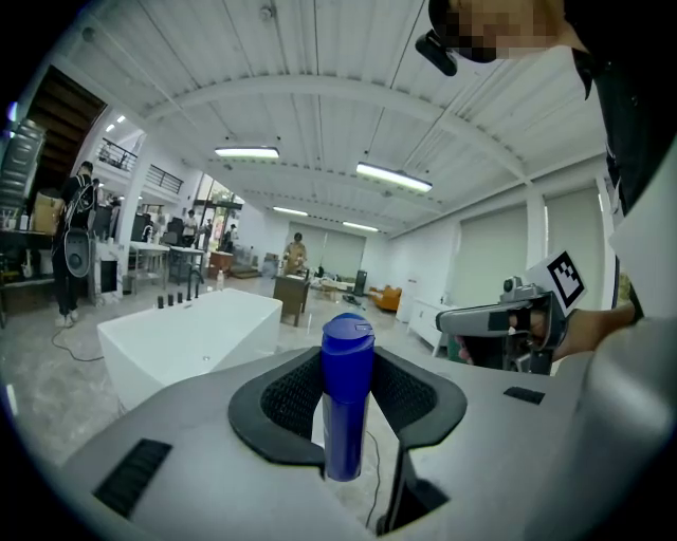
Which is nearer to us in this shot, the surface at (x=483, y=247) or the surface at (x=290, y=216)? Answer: The surface at (x=483, y=247)
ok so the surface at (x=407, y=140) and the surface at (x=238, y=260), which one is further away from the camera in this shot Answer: The surface at (x=238, y=260)
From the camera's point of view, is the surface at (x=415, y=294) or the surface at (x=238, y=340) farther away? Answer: The surface at (x=415, y=294)
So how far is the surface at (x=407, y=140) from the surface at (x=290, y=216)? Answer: 4.47 meters
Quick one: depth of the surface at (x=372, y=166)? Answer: 2.01 meters
